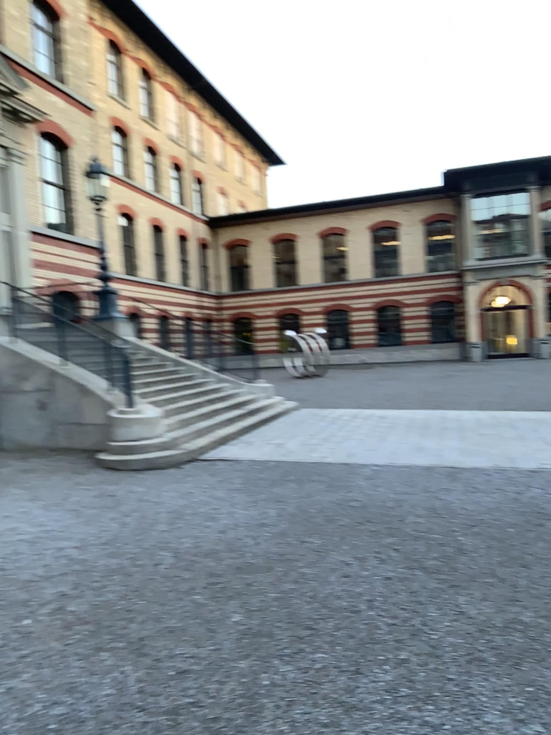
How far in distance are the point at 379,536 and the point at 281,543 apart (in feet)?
2.56

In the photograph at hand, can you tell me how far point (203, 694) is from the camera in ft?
9.14

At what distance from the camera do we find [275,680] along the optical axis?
113 inches

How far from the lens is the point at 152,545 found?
4.83m

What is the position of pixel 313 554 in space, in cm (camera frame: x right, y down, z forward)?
(29, 144, 455)

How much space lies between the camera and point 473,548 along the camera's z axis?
179 inches

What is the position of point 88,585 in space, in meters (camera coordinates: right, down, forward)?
(-1.23, 1.50, 4.07)

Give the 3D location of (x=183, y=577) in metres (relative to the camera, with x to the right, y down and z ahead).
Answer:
(-0.62, 1.48, 4.16)

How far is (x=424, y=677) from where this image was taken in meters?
2.83

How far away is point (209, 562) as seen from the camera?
4.42 m

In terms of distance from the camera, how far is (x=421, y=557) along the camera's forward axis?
14.5ft

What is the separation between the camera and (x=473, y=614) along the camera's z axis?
3.48 meters

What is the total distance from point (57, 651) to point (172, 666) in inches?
25.2

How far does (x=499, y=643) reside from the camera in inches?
124
